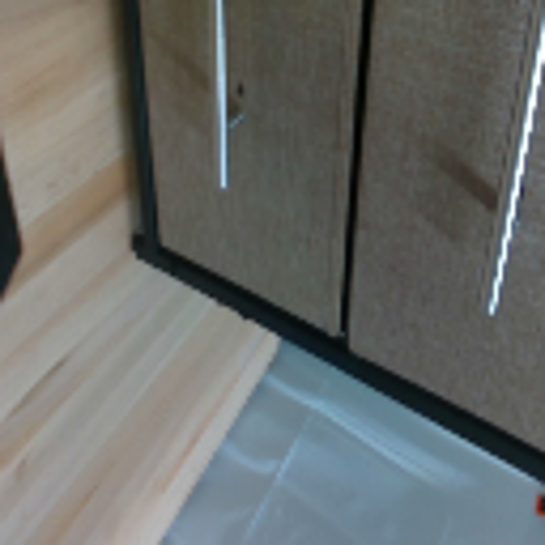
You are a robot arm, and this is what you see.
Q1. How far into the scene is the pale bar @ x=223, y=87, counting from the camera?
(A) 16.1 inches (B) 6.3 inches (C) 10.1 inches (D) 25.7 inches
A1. A

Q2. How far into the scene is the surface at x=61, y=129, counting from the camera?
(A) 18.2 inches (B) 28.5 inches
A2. A

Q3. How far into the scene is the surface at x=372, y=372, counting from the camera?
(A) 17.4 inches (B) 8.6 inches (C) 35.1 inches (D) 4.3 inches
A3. A

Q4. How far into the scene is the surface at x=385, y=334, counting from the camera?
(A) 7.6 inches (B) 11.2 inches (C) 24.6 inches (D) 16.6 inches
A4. D

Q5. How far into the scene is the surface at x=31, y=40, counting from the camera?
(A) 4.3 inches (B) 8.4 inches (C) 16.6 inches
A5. C

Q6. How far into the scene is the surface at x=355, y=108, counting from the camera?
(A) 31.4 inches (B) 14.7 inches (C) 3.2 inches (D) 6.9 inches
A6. B

